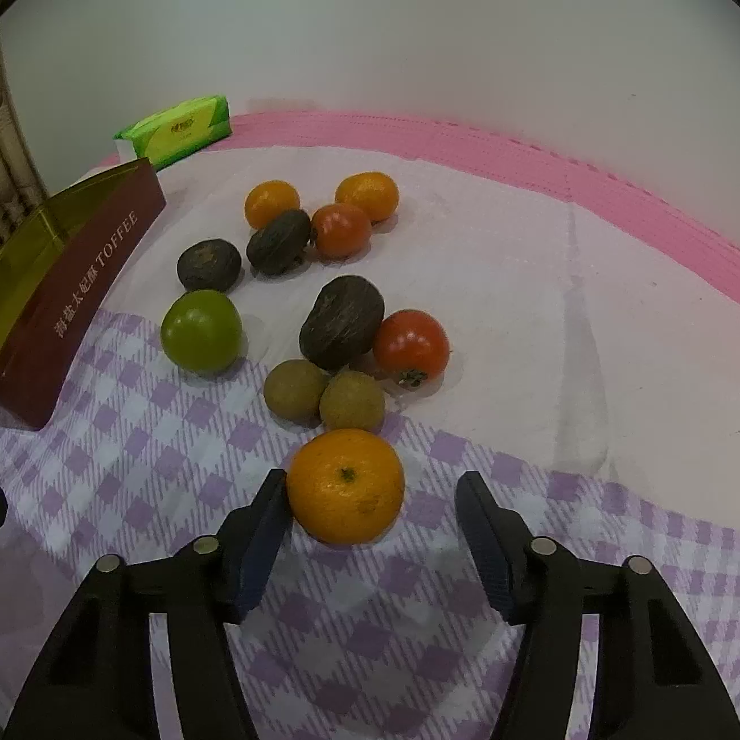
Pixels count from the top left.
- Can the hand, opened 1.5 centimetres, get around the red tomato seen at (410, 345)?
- no
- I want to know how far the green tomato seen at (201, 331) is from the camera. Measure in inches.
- 5 inches
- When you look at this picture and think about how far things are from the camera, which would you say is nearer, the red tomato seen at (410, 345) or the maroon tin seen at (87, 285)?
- the red tomato
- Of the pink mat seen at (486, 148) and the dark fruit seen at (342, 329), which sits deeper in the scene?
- the pink mat
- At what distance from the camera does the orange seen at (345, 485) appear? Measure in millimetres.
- 98 millimetres
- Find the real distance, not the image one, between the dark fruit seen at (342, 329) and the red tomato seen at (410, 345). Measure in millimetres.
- 25 millimetres
